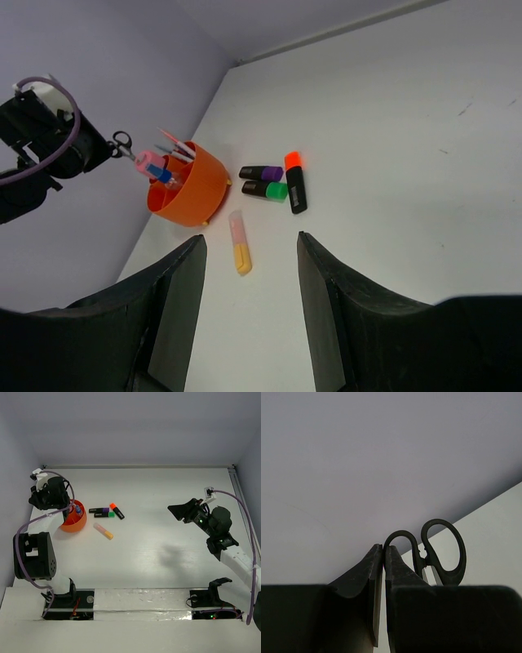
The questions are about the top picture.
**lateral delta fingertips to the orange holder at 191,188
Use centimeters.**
left 11.1 cm

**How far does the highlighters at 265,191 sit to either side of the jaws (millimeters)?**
right 11 mm

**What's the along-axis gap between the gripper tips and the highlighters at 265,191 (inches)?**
10.0 in

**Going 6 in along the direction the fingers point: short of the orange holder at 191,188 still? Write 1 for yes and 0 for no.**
1

